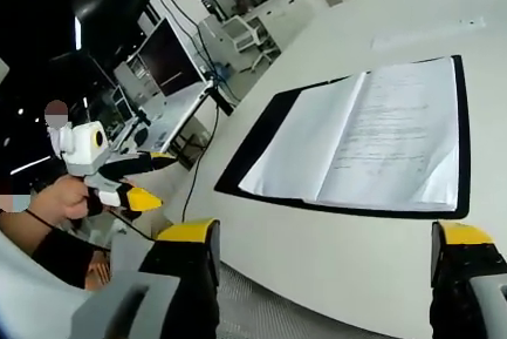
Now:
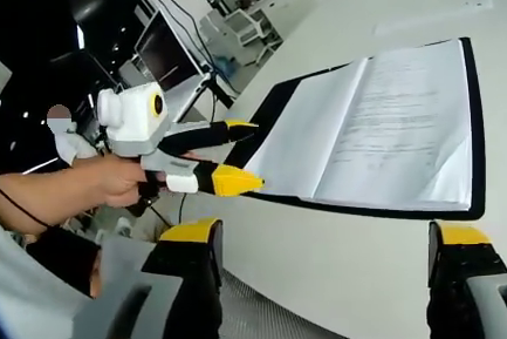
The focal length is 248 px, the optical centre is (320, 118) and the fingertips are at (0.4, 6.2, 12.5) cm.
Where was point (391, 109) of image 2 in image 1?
[388, 121]
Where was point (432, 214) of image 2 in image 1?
[424, 214]
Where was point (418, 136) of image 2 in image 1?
[412, 146]
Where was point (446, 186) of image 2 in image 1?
[435, 189]
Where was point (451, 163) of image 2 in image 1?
[440, 170]
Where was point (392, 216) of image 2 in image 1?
[388, 216]
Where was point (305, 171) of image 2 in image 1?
[307, 176]
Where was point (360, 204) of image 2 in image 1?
[359, 206]
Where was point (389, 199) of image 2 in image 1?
[386, 202]
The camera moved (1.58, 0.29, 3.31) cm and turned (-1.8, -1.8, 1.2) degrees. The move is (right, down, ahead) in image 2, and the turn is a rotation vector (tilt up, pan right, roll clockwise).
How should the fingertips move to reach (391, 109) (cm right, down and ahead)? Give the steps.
Same point in image 1: (388, 121)
Lens distortion: small
Without the rotation = (388, 121) rotated by (1.8, 1.8, -1.2) degrees = (396, 112)
Disparity in x = 396 - 391 = 5 px, too small to triangulate
Depth by eye ≈ 33.6 cm
Right of the camera ≈ 9.9 cm
Down from the camera ≈ -1.2 cm
From the fingertips = (right, down, depth) - fingertips = (9.9, -1.2, 33.6) - (0.4, 6.2, 12.5) = (9.5, -7.4, 21.1) cm
Between the fingers? no
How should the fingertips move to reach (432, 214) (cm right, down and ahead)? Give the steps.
Same point in image 1: (424, 214)
Lens distortion: too large to triangulate
Depth by eye ≈ 21.2 cm
Right of the camera ≈ 11.0 cm
Down from the camera ≈ 9.4 cm
From the fingertips = (right, down, depth) - fingertips = (11.0, 9.4, 21.2) - (0.4, 6.2, 12.5) = (10.6, 3.2, 8.7) cm
Between the fingers? no
